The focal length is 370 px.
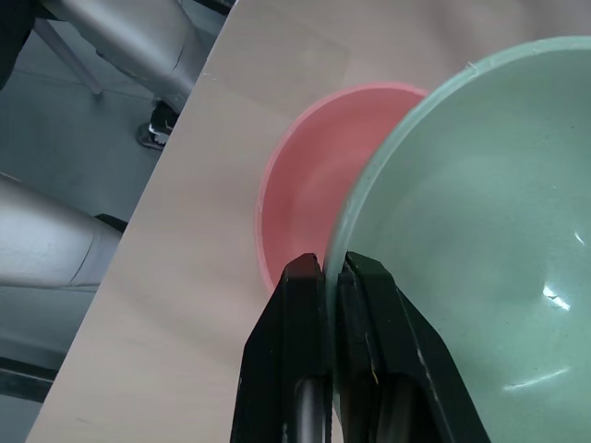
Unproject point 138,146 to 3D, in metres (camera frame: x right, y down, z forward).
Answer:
(-0.362, -0.179, 0.852)

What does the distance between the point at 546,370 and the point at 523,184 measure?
0.229ft

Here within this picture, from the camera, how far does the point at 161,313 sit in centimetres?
18.7

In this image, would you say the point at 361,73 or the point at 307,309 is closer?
the point at 307,309

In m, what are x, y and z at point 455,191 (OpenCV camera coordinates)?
(0.054, -0.010, 0.120)

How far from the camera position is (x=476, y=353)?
129 millimetres

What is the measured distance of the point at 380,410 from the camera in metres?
0.063

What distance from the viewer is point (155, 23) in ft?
1.178

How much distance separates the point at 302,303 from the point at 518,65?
0.073m

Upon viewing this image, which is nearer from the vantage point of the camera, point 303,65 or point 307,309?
point 307,309

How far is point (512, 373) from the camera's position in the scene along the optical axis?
5.20 inches

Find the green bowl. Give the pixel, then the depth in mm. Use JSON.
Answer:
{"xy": [481, 222], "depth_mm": 125}

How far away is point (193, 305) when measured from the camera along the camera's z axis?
0.627 feet

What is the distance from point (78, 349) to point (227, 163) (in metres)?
0.118

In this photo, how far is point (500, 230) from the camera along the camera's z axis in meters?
0.127

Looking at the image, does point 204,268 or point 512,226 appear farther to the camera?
point 204,268

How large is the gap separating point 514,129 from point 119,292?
182 mm

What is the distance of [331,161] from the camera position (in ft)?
0.679

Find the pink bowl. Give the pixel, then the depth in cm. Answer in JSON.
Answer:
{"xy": [314, 185], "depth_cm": 20.6}
